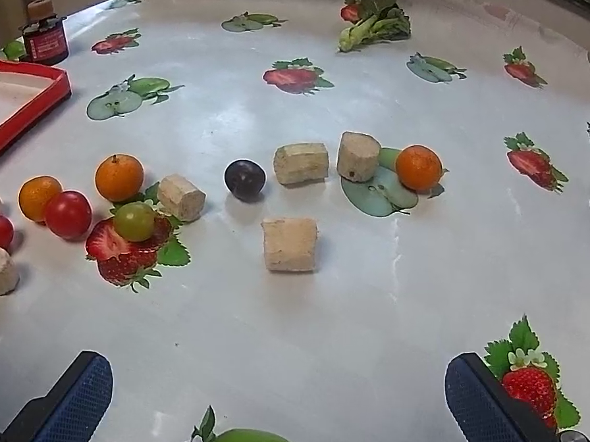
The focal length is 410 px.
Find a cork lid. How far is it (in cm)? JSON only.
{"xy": [41, 10], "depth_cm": 38.5}
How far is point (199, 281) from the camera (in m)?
0.238
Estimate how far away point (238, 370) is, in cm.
20.2
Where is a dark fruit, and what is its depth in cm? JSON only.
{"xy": [245, 179], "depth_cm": 27.0}
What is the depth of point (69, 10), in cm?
164.5
